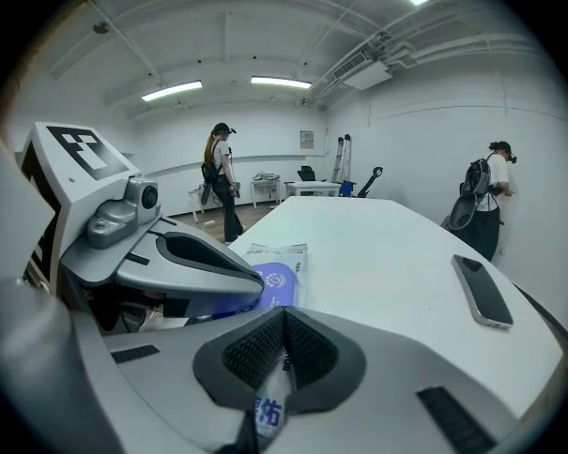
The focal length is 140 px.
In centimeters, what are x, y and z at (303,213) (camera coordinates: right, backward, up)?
(7.0, -50.0, 4.9)

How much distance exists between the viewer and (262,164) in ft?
12.692

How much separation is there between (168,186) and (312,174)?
3928 mm

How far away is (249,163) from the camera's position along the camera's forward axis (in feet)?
12.314

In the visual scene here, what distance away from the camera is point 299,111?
351.9 centimetres

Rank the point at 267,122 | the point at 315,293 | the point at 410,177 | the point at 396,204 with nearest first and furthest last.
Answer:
the point at 315,293 < the point at 396,204 < the point at 410,177 < the point at 267,122

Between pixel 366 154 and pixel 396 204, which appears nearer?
pixel 396 204

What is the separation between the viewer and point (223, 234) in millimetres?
2352

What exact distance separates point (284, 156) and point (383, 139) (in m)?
2.598

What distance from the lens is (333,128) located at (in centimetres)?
357.3

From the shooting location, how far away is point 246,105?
3.119m

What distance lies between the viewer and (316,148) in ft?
13.404

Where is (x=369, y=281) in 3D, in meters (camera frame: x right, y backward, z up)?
(0.126, -0.180, -0.080)

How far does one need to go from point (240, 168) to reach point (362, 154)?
3162mm

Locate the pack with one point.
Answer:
(284,263)

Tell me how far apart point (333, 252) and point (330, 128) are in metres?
4.800

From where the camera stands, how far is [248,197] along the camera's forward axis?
4082mm

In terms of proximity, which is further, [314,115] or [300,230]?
[314,115]
